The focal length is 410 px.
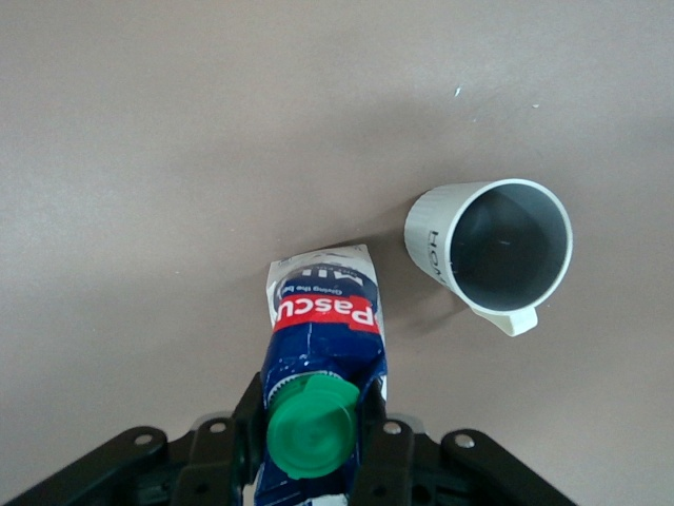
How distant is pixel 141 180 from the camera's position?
30.1 centimetres

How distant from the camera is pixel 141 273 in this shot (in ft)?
1.025

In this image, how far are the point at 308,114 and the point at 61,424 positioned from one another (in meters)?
0.314

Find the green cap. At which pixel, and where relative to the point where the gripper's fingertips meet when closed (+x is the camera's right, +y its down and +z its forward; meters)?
(310,426), offset (0.001, -0.010, -0.038)

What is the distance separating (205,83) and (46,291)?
0.646 feet

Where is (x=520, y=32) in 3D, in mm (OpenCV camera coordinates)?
(141, -176, 316)

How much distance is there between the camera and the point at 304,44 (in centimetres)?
29.9

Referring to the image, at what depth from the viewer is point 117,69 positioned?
0.287 meters

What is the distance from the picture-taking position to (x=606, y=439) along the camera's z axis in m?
0.390

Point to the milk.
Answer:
(321, 306)

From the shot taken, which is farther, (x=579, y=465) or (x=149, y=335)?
(x=579, y=465)

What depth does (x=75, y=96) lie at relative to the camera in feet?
0.941

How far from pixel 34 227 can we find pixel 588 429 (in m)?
0.505

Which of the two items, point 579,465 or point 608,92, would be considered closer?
point 608,92

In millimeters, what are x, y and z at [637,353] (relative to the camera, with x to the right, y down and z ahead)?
(278, 90, 378)

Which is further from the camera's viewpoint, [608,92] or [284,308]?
[608,92]

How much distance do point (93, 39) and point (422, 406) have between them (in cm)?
38.3

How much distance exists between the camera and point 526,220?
0.935 ft

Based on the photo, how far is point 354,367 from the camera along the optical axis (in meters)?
0.145
